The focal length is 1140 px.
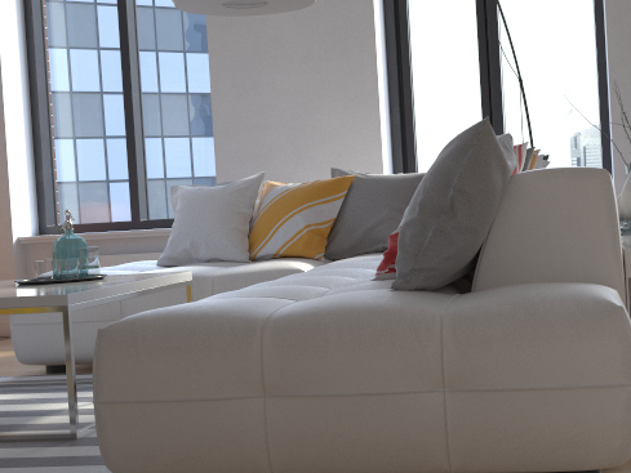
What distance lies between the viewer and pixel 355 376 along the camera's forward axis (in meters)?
2.56

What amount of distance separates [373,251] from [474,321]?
9.45ft

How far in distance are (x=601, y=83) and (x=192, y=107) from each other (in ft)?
8.36

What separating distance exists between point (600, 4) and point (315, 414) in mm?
4678

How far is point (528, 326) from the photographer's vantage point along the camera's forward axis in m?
2.47

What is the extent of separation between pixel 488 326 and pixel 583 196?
0.62 meters

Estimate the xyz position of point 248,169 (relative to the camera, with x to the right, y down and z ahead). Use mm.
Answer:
(-388, -393, 6754)

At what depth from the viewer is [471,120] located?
6.90 m

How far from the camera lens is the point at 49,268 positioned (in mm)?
4170

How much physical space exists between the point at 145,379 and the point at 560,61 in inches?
186

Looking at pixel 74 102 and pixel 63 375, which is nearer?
pixel 63 375

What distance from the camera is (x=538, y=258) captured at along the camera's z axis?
2956 millimetres

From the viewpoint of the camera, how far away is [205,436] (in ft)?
8.66

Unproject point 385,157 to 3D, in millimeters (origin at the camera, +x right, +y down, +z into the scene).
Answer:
(407, -458, 6648)

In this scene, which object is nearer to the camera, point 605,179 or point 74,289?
point 605,179

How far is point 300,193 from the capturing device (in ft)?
18.0

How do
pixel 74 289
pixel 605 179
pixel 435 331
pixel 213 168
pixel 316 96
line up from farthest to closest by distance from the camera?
1. pixel 213 168
2. pixel 316 96
3. pixel 74 289
4. pixel 605 179
5. pixel 435 331

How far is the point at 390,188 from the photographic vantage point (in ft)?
17.9

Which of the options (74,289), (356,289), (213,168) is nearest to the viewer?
(356,289)

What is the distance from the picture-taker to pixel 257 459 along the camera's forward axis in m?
2.63

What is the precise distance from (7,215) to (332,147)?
6.74 ft

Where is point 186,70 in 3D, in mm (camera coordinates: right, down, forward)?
(-807, -1050, 7311)
